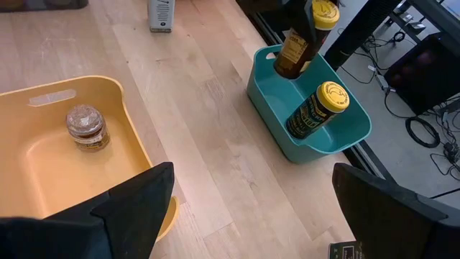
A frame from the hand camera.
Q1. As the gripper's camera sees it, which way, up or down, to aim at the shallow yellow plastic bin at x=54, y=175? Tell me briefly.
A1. Down, in its own frame.

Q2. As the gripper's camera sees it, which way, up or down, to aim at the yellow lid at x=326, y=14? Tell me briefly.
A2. Up, in its own frame.

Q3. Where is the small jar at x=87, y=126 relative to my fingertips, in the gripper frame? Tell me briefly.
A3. You'd move 17.5 centimeters left, 3.3 centimeters down and 15.2 centimeters forward.

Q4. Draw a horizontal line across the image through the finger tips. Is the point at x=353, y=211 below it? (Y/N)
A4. Y.

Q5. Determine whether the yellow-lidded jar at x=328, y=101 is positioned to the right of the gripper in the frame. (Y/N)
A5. Y

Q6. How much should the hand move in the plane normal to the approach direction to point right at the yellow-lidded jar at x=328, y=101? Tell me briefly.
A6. It's 12.5 centimeters right and 2.2 centimeters down.

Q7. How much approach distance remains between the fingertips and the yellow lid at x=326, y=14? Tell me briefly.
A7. 21.9 centimeters from the fingertips.

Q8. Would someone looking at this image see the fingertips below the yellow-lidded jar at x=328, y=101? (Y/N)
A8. Y.

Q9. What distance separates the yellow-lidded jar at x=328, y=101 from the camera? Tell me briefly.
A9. Roughly 32.8 centimeters from the viewpoint.

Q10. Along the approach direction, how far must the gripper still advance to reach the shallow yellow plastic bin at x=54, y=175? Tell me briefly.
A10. 14.7 centimeters from the fingertips.

